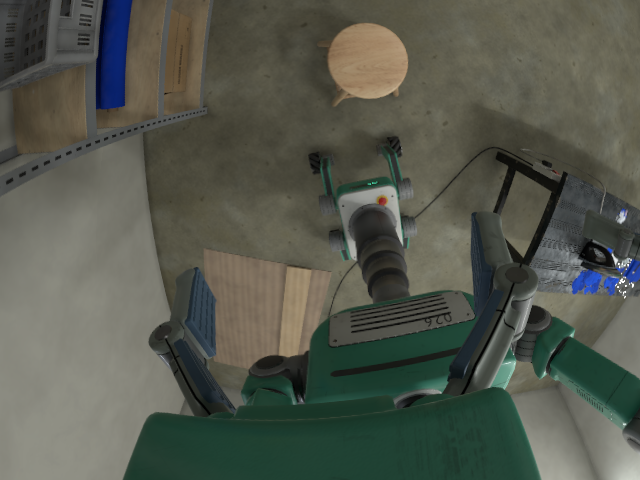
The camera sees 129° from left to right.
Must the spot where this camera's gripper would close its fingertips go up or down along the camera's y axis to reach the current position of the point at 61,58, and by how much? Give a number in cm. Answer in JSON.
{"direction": "up", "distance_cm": 37.9}

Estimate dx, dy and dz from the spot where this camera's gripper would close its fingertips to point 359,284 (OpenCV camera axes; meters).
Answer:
(0.245, 0.273, 1.658)

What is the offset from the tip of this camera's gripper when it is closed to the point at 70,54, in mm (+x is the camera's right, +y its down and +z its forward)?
(-530, -400, 213)

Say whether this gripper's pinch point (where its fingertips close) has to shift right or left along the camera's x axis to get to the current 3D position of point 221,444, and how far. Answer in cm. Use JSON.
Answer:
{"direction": "left", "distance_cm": 2.2}

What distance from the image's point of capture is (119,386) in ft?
4.12

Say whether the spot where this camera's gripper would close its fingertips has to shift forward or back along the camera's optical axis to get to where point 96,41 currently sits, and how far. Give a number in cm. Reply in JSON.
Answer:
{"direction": "forward", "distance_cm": 27.0}

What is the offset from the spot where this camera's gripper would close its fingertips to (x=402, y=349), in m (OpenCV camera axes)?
(0.144, 0.189, 0.350)

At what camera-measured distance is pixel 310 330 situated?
2.00 meters

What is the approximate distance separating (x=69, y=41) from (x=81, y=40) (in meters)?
0.11

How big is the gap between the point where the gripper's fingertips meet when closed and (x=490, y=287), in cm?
6.8

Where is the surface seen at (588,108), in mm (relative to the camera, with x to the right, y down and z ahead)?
(1707, -836, 1091)

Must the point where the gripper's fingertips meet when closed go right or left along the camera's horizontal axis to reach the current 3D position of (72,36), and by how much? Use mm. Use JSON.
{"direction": "left", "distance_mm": 531}

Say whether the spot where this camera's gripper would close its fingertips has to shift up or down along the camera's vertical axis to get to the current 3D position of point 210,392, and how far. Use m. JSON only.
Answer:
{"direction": "down", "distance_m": 0.032}

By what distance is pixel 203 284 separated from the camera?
12.9 centimetres

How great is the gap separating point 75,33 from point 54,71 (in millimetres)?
171

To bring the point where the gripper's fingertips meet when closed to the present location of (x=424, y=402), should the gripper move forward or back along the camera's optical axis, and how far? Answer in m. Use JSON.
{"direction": "back", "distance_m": 0.077}

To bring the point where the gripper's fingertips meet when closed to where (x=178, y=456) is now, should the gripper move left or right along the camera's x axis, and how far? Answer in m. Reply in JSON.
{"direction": "left", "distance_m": 0.031}

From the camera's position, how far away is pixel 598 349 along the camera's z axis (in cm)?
214.8

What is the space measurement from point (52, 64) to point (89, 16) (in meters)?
0.18

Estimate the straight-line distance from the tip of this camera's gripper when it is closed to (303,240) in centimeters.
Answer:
151.6
